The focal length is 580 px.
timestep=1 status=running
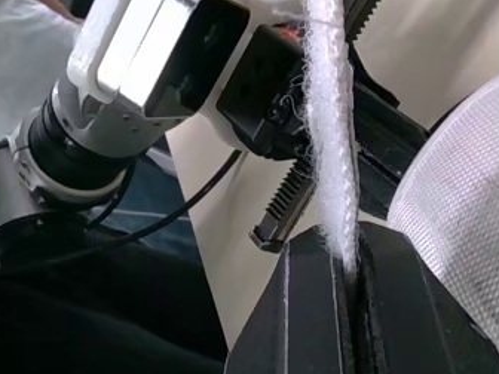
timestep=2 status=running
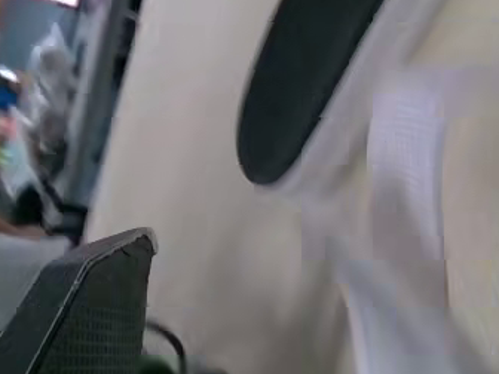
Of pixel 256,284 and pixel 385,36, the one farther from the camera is pixel 256,284.
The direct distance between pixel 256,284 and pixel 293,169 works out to 7.2 centimeters.
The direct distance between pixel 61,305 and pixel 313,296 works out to 19.3 centimeters.
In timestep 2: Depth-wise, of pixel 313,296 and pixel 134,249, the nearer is pixel 134,249.
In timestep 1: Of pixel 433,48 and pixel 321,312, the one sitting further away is pixel 433,48.
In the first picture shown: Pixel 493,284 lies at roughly 12.3 centimeters from the camera.
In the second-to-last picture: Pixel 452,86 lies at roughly 24.8 centimeters from the camera.
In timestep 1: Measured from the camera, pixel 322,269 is 7.6 centimeters away.
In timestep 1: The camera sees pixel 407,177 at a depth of 17.1 centimeters.
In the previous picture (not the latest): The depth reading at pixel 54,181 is 33.0 centimeters.
